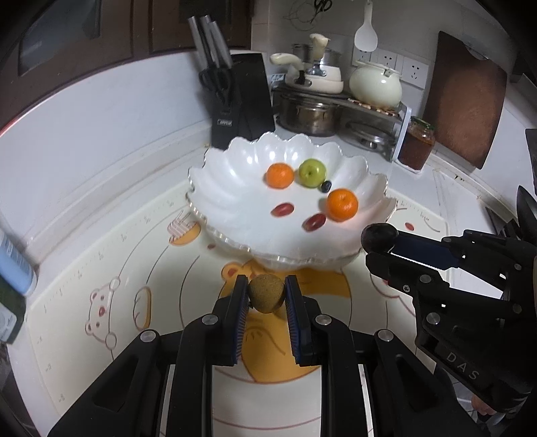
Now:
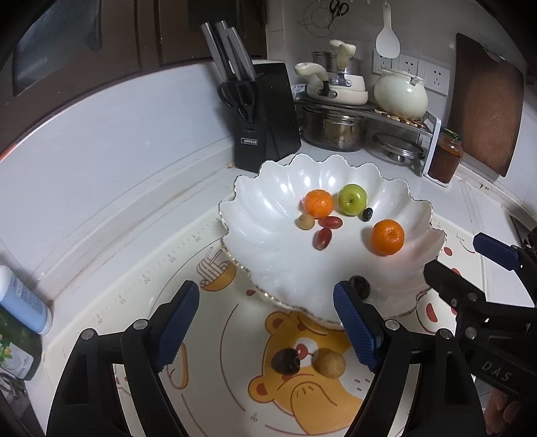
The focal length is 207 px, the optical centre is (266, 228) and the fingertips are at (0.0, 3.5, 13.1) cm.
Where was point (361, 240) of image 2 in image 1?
[318, 208]
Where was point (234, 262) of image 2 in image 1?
[199, 216]
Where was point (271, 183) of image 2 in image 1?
[238, 155]
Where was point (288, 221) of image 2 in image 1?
[251, 189]
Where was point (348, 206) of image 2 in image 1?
[307, 178]
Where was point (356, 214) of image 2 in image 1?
[315, 186]
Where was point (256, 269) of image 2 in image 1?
[216, 223]
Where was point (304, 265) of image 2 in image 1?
[262, 224]
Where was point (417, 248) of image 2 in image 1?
[370, 215]
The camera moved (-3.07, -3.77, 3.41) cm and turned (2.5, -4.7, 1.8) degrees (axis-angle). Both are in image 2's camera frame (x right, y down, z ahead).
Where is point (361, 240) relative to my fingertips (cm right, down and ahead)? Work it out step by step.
Same point in image 1: (318, 208)
Lens distortion: too large to triangulate
Estimated depth ~ 27.1 cm
Right of the camera ~ 13.6 cm
Down from the camera ~ 1.7 cm
Offset = (right, down, depth) - fingertips = (13.6, 1.7, 27.1) - (0.0, 3.5, 13.1) = (13.6, -1.8, 14.0) cm
Is that point where the fingertips would close? no
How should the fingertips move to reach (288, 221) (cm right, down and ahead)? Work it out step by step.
Same point in image 1: (251, 189)
Lens distortion: small
Corrected for the turn = (251, 189) rotated by (-2.5, 4.7, -1.8) degrees = (267, 199)
Disparity in y = 199 - 221 = -22 px
Pixels from centre = 199 - 228 = -29 px
Depth = (focal length * move down - pixels from centre * move ahead) / disparity = (207 * (-3.77) - (-29) * 3.41) / (-22) = (-780.39 - (-98.89)) / (-22) = -681.5 / (-22) = 31.0 cm
Right of the camera = (x - centre x) * depth / focal length = (288 - 266) * 31.0 / 207 = 3.3 cm
Down from the camera = (y - centre y) * depth / focal length = (221 - 228) * 31.0 / 207 = -1.0 cm
Offset = (right, down, depth) - fingertips = (3.3, -1.0, 31.0) - (0.0, 3.5, 13.1) = (3.3, -4.5, 17.9) cm
Is that point where the fingertips would close? no
